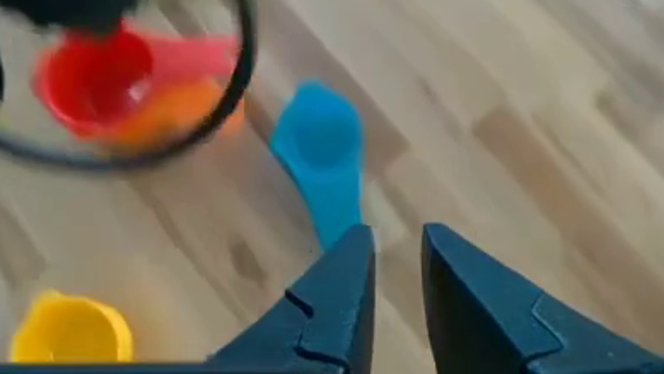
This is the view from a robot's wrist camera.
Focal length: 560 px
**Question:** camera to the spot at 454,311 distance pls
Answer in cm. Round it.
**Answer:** It's roughly 8 centimetres from the lens.

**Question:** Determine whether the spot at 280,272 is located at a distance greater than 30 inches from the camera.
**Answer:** No.

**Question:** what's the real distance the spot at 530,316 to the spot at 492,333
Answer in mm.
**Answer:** approx 5 millimetres

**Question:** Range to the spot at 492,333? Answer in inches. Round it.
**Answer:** Maybe 3 inches.

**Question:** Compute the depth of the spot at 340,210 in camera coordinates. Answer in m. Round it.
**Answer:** 0.40 metres.

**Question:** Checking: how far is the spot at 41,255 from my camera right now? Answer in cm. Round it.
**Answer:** Somewhere near 42 centimetres.

